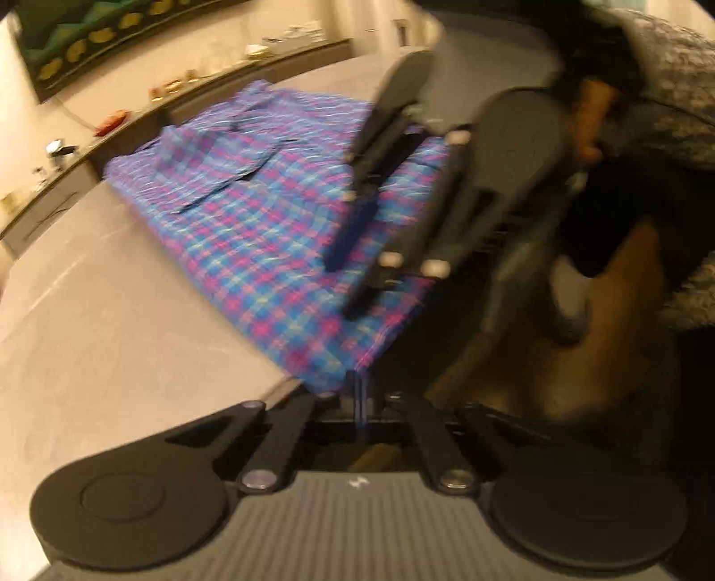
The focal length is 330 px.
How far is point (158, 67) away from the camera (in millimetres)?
1197

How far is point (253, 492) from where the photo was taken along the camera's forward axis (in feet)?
0.179

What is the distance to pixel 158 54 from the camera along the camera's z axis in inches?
45.08

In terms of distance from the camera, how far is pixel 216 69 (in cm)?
140.3

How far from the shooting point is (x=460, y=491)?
0.183 feet

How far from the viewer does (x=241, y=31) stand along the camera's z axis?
1.337m

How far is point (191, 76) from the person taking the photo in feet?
4.361

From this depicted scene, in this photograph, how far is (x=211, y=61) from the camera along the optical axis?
1.356 metres
